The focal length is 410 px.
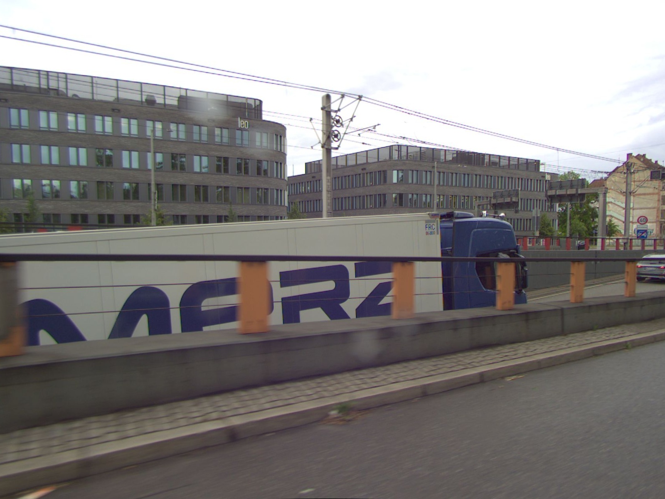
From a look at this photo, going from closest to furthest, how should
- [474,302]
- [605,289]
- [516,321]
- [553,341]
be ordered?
[516,321] < [553,341] < [474,302] < [605,289]

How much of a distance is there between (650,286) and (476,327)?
2097 cm

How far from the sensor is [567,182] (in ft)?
154

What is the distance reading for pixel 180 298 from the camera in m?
5.13

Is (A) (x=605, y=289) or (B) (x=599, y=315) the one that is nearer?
(B) (x=599, y=315)

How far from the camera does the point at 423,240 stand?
7581 mm

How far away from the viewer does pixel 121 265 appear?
4793mm

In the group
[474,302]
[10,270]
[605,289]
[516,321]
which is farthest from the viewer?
[605,289]

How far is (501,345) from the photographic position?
5918 millimetres

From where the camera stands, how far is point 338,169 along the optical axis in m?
74.2

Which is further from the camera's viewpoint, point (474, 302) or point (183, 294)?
point (474, 302)

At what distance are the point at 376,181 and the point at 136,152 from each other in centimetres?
3588

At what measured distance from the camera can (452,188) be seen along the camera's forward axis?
69.9 meters

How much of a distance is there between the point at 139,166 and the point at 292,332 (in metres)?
49.6

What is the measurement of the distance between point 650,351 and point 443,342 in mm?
4190

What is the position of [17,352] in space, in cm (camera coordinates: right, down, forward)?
(-240, 75, 309)

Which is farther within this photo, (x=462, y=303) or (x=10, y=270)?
(x=462, y=303)

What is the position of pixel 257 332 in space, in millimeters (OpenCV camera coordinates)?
(-755, 807, 4127)

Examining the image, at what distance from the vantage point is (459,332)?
5.48 meters

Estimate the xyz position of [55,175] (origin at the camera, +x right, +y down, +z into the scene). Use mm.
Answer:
(-31008, -7943, 45686)

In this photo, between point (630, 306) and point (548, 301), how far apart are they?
37.5 feet

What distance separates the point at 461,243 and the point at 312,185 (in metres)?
72.6

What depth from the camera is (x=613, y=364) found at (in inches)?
245
